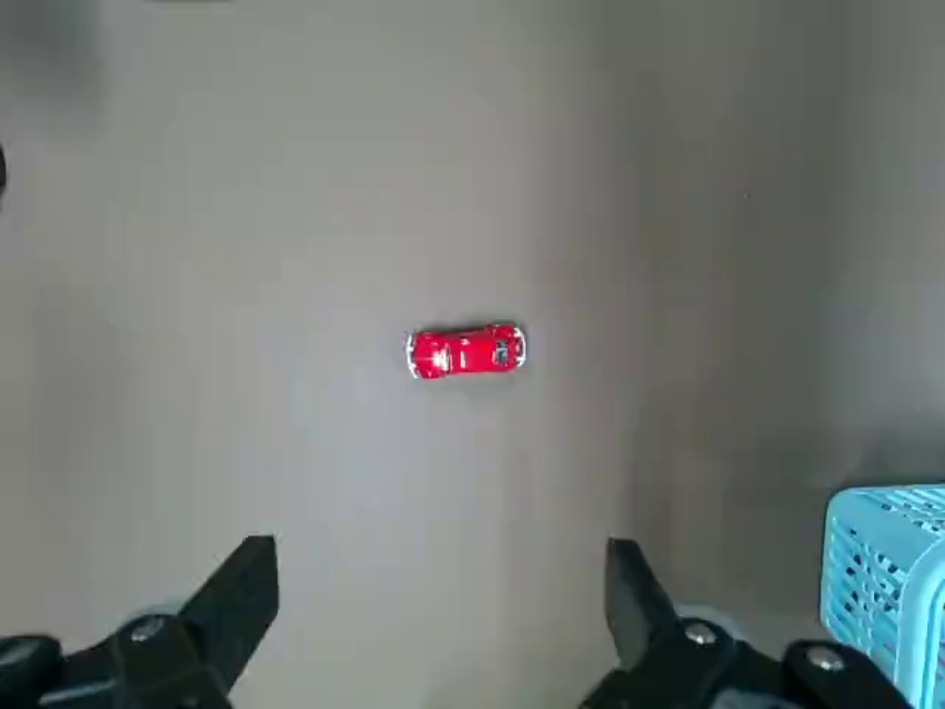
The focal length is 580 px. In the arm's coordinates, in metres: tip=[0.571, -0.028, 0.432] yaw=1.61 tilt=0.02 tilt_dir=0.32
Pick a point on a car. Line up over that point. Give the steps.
Car: pixel (465, 353)
Where the gripper would land: (471, 355)
Offset right in the image ≈ -0.006 m
Offset up in the image ≈ 0.002 m
Image right, in the arm's axes = (cos(yaw), sin(yaw)) = (cos(1.61), sin(1.61)) = (-0.039, 0.999)
Image up, in the arm's axes = (-sin(yaw), cos(yaw)) = (-0.999, -0.039)
Move = offset right × image right + offset up × image up = -0.006 × (-0.039, 0.999) + 0.002 × (-0.999, -0.039) = (-0.002, -0.006) m
New position = tip + move = (0.571, -0.028) + (-0.002, -0.006) = (0.569, -0.034) m
Distance to move = √((-0.002)² + (-0.006)²) = 0.006 m
Lined up to begin with (within 0.02 m)? 0.006 < 0.02, so yes
